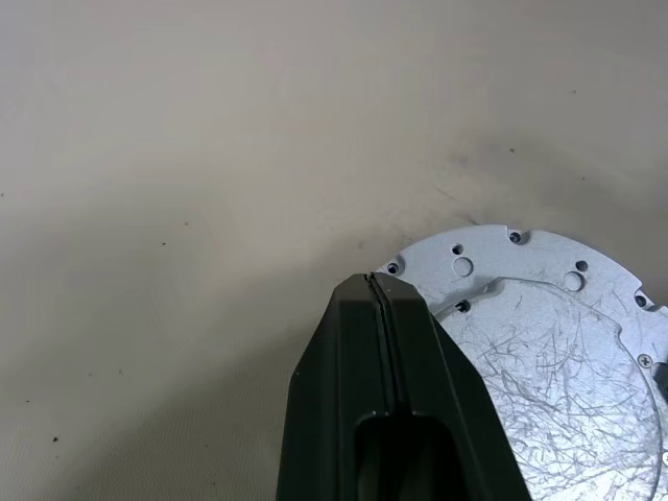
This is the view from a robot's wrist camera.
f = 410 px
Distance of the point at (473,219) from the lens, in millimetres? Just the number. 168
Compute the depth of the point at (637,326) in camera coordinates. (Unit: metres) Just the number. 0.10
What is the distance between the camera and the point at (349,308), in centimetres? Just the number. 7
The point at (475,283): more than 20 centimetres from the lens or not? no
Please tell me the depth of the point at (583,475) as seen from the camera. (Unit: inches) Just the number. 3
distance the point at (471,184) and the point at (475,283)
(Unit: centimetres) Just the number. 8
